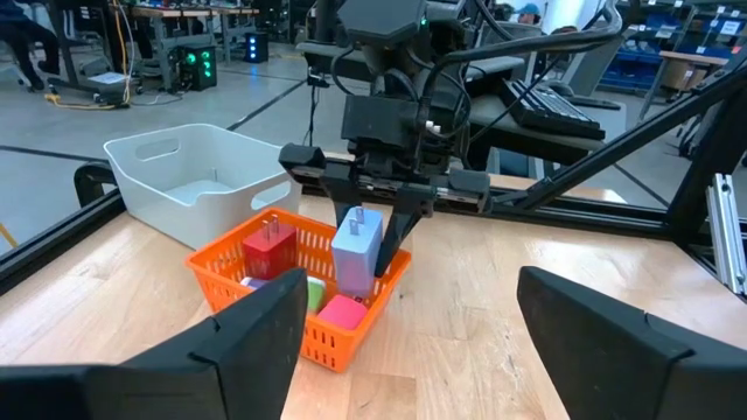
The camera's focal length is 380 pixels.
(1) Give me the position of the red plug, taking the gripper's closed fingertip point as the reference, in inches along the camera axes (x right, y down, z forward).
Solution: (-4.0, 0.3, 8.4)
